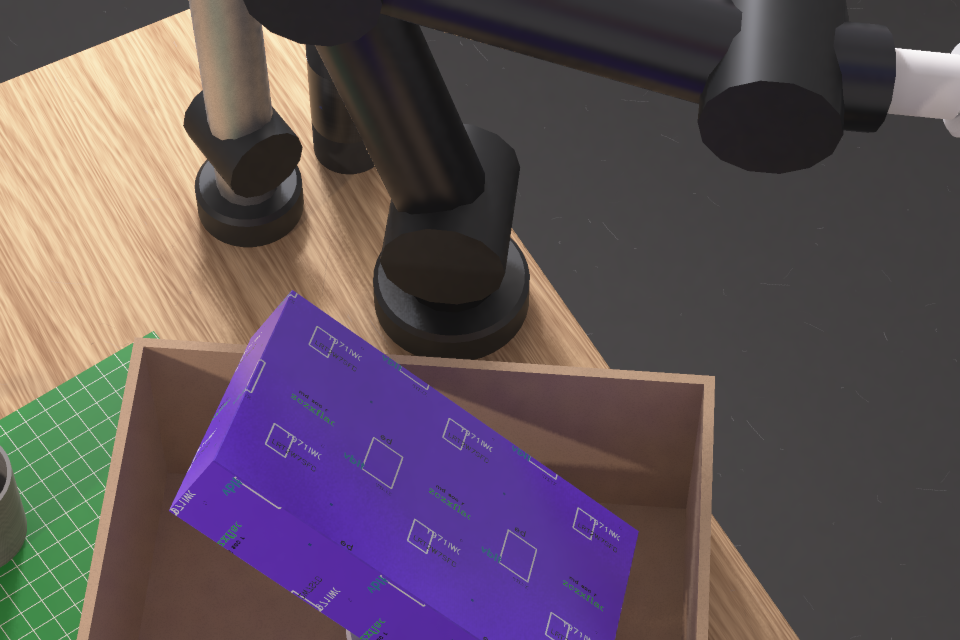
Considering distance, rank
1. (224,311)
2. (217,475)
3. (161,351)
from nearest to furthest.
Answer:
(217,475) < (161,351) < (224,311)

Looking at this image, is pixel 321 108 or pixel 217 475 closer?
pixel 217 475

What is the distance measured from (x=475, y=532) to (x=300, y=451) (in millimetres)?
131

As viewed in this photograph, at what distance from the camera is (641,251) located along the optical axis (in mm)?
2973

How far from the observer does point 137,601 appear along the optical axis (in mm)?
1730

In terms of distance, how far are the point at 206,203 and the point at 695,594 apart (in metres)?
0.552

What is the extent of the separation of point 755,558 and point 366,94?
1.204 metres

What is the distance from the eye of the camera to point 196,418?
1.757 metres

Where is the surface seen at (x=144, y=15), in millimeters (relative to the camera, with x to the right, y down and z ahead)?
(-436, -396, 3187)

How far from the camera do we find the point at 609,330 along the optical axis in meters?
2.906

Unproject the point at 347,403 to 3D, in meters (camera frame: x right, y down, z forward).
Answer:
(-0.085, 0.054, 1.571)

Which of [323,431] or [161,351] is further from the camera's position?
[161,351]

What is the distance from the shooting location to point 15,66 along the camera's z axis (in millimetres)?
3136

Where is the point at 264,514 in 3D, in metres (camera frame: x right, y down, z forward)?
(-0.130, 0.117, 1.478)

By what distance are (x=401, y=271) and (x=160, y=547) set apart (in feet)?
0.879

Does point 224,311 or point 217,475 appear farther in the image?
point 224,311

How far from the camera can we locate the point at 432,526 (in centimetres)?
154.4

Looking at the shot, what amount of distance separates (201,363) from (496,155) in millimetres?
280

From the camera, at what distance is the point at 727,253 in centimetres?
297.2

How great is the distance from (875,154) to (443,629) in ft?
5.543

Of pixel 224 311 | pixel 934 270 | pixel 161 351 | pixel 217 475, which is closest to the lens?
pixel 217 475

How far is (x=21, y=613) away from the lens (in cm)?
175.9

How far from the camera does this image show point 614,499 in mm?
1804
